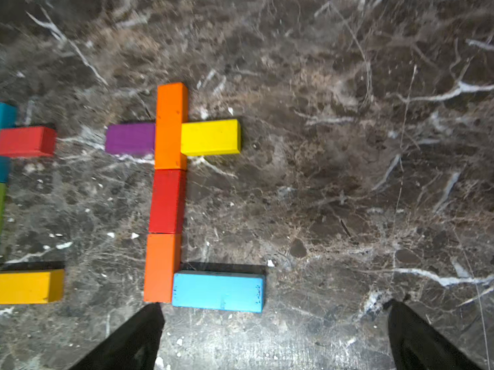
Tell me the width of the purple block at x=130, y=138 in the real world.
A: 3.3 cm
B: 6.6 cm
A: 3.3 cm
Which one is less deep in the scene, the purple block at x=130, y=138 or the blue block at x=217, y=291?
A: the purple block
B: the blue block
B: the blue block
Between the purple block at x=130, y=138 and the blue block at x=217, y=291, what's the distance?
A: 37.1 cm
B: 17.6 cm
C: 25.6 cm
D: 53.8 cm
B: 17.6 cm
